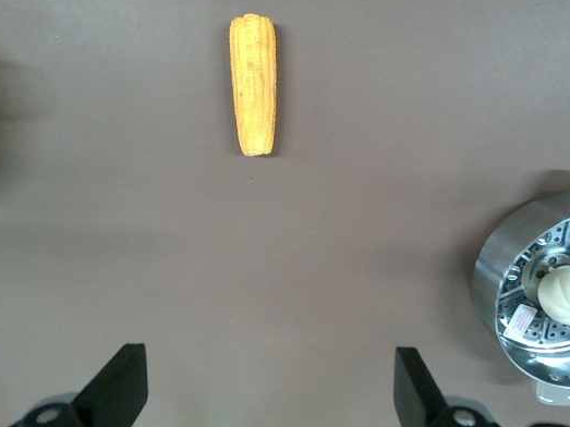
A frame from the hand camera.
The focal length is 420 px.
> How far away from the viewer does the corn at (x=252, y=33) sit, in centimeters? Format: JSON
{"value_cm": 44.8}
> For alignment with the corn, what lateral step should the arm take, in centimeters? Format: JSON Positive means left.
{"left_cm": 4.0}
